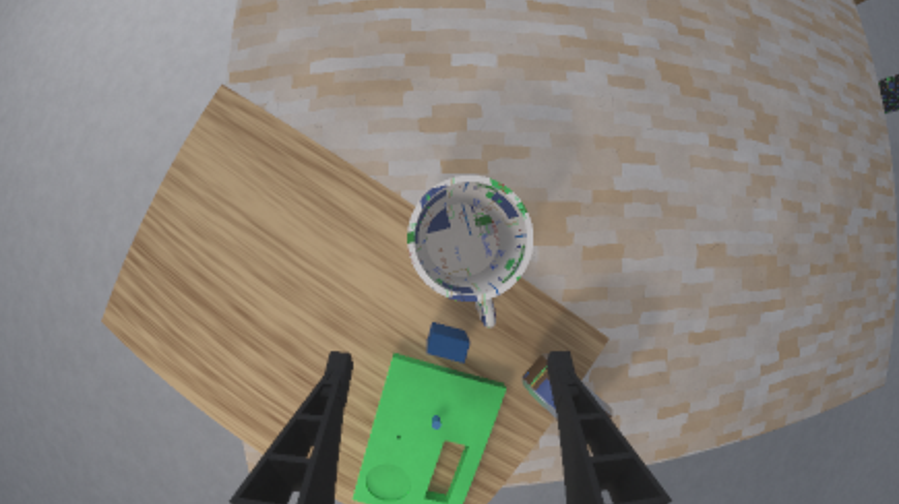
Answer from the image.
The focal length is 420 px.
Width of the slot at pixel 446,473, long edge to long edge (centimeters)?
about 2.4 cm
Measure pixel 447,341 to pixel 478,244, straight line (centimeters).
about 9.6 cm
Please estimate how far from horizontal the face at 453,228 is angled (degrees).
about 0°
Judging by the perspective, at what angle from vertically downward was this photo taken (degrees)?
about 3°
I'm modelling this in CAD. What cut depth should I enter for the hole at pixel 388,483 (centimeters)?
about 0.4 cm
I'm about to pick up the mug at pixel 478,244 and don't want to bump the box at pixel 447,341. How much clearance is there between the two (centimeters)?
about 1.7 cm
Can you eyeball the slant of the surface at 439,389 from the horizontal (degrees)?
about 0°
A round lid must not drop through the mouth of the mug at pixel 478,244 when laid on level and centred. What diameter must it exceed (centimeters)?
about 8.3 cm
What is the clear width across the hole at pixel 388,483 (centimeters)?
about 4.5 cm
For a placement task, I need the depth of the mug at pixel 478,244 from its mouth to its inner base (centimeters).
about 7.3 cm
